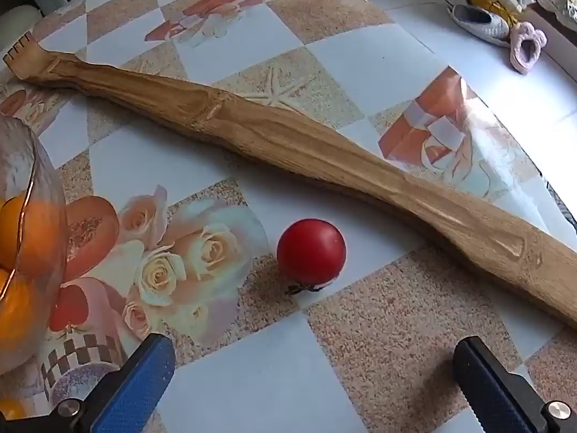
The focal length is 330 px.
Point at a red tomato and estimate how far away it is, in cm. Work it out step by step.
Pixel: (310, 251)
Opposite edges: (276, 252), (345, 252)
Span in the image = 345 − 276 = 69 px
Physical span ≈ 2.4 cm
Distance = focal length × physical span ÷ span in the image = 330 × 2.4 ÷ 69 = 11.5 cm
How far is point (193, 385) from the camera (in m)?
0.12
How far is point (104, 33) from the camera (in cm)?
20.8
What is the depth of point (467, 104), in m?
0.17
